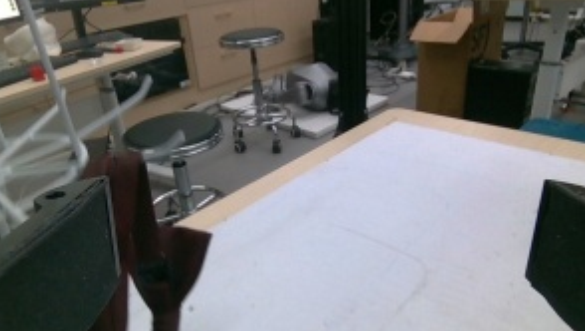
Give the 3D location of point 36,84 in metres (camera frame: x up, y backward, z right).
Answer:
(0.244, -1.282, -0.776)

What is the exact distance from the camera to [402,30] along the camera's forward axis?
12.535 ft

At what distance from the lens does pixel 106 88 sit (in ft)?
6.37

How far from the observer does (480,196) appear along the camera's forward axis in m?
0.54

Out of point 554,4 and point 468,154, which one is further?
point 554,4

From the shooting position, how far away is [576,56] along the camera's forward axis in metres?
2.13

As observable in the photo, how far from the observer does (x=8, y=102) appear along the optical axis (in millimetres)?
1207

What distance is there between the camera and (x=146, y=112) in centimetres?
287.5

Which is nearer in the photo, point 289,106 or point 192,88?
point 289,106

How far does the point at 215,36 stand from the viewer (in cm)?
311.6

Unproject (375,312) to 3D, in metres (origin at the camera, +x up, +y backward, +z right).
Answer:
(-0.131, -0.386, 0.073)

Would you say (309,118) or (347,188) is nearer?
(347,188)

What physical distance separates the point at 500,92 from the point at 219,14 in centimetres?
192.6

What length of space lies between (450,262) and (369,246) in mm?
83

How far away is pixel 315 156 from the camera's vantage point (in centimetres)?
72.9

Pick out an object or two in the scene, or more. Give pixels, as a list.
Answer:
- bow tie [150, 322]

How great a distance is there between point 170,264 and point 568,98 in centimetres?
282.7

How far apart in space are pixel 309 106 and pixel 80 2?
136.7 cm
